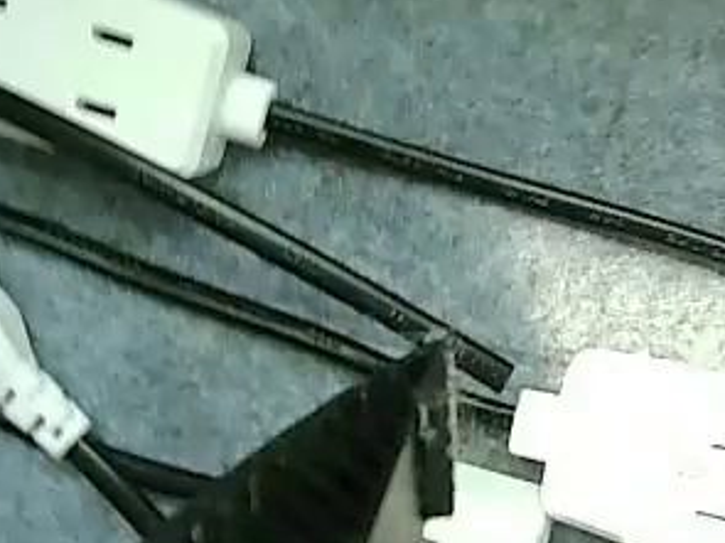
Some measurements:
Is the spot at pixel (301,541) or is the white socket located at (696,465) the farther one from the camera? white socket located at (696,465)
The spot at pixel (544,239) — depth in centimetres? Number only. 20.4
Judging from the image, how far is the white socket located at (696,465) from the spot at pixel (544,131) in centimetres? Number only. 6.6
please estimate depth for the spot at pixel (544,131)
Use centimetres. Number only. 20.0
Camera-to-spot at pixel (315,173) range in centimetres? Number only. 21.1
